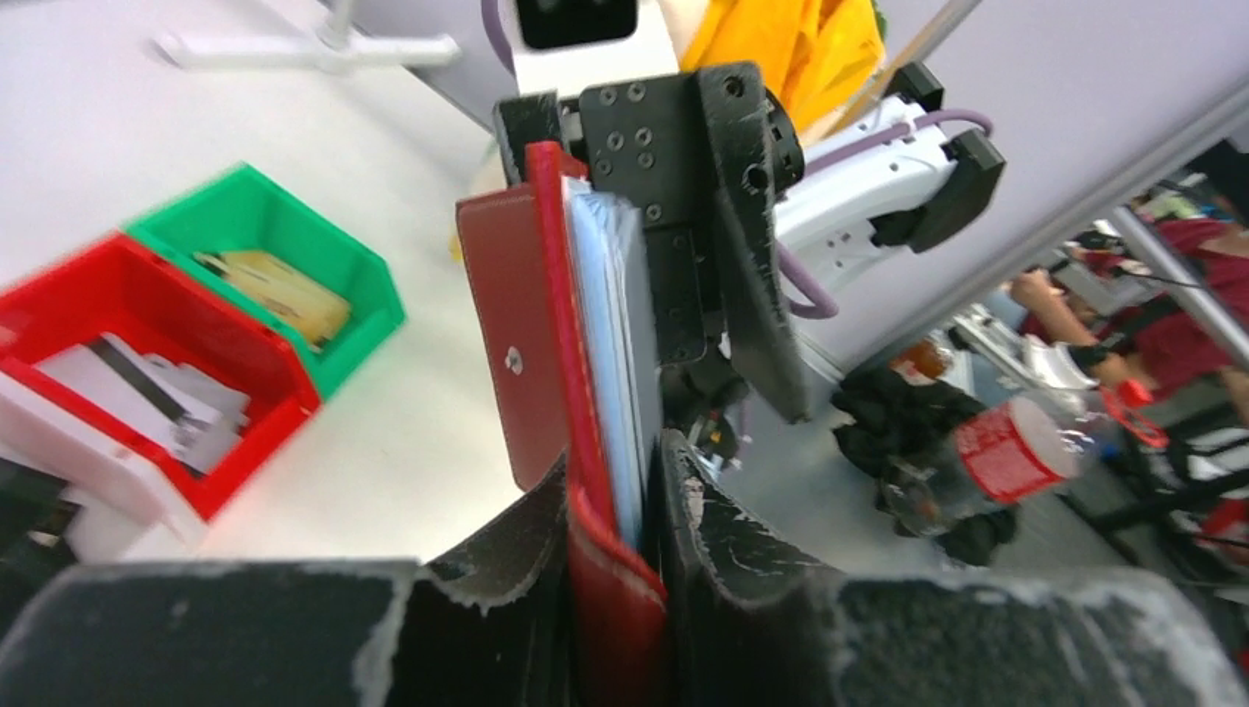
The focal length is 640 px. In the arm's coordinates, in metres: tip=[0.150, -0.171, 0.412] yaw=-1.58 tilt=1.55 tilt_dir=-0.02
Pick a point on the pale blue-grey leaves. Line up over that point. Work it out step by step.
Pale blue-grey leaves: at (607, 324)
Going straight down, the gripper lands at: (333, 705)
Offset right in the picture ~ -0.025 m, after correcting for the viewing angle (in raw pixels, the point is right of the landing spot)
Offset up in the picture ~ -0.004 m
Picture right, in the arm's axes = (cos(yaw), sin(yaw)) = (cos(-1.58), sin(-1.58)) = (-0.009, -1.000)
Picture up, in the arm's axes = (-sin(yaw), cos(yaw)) = (1.000, -0.009)
Move = offset right * picture right + offset up * picture up = -0.025 * (-0.009, -1.000) + (-0.004) * (1.000, -0.009) = (-0.004, 0.025) m
Goal = tip + move = (0.150, -0.171) + (-0.004, 0.025) = (0.146, -0.146) m
Distance to move = sqrt((-0.004)**2 + 0.025**2) = 0.025 m
Lined up already (within 0.02 m)? 0.025 >= 0.02, so no
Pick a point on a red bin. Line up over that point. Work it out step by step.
Red bin: at (258, 442)
Going straight down, the gripper lands at: (333, 705)
Offset right in the picture ~ -0.099 m
Offset up in the picture ~ 0.155 m
Picture right, in the arm's axes = (cos(yaw), sin(yaw)) = (cos(-1.58), sin(-1.58)) = (-0.009, -1.000)
Picture up, in the arm's axes = (-sin(yaw), cos(yaw)) = (1.000, -0.009)
Move = offset right * picture right + offset up * picture up = -0.099 * (-0.009, -1.000) + 0.155 * (1.000, -0.009) = (0.156, 0.098) m
Goal = tip + move = (0.150, -0.171) + (0.156, 0.098) = (0.306, -0.073) m
Distance to move = sqrt(0.156**2 + 0.098**2) = 0.184 m
Lined up already (within 0.02 m)? 0.184 >= 0.02, so no
